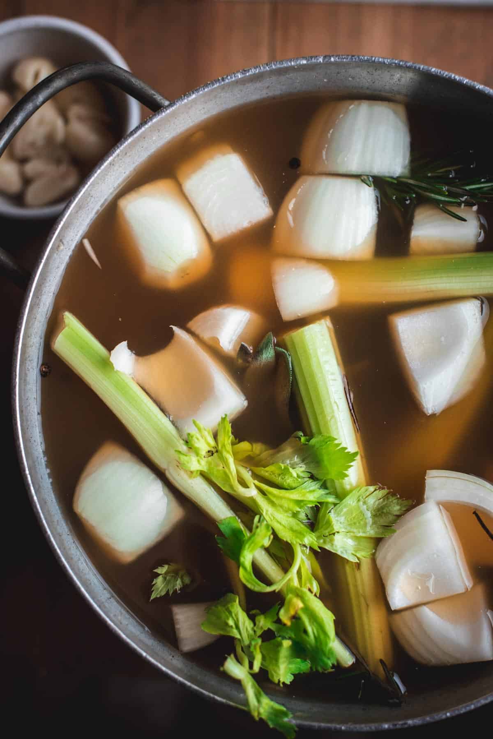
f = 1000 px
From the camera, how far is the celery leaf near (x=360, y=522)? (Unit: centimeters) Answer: About 43.9 centimeters
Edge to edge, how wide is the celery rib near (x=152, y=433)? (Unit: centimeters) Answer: About 1.7 centimeters
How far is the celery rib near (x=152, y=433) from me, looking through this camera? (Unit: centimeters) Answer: About 44.8 centimeters
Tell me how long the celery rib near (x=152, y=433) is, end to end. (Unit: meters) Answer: About 0.203 meters
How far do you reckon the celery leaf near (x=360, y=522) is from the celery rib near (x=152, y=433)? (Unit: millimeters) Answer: About 100 millimeters
